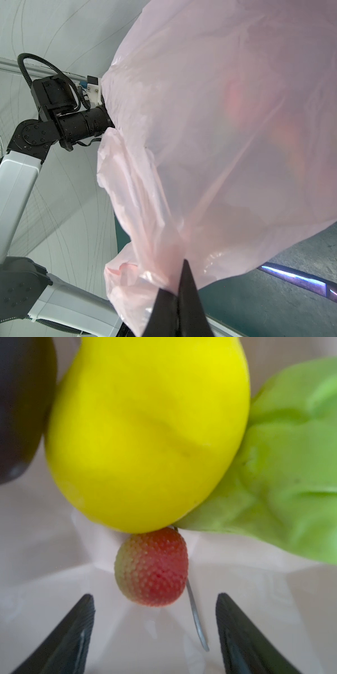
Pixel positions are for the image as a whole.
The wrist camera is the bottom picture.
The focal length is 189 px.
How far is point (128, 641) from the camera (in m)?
0.116
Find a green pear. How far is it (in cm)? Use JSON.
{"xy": [325, 468], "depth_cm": 4.9}
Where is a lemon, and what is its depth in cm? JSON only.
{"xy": [147, 433], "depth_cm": 5.0}
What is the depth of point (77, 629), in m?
0.074
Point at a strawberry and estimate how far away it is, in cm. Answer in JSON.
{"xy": [152, 567], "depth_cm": 8.0}
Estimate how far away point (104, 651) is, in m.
0.113
